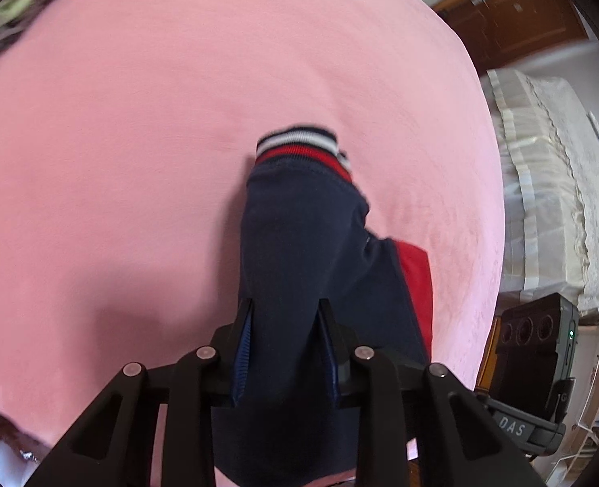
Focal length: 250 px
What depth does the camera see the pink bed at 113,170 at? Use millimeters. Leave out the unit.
130

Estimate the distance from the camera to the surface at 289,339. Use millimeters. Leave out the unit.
104

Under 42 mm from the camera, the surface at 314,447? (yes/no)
no

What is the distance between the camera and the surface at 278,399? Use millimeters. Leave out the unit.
95

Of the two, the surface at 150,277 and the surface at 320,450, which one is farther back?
surface at 150,277

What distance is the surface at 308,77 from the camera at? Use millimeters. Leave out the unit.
215

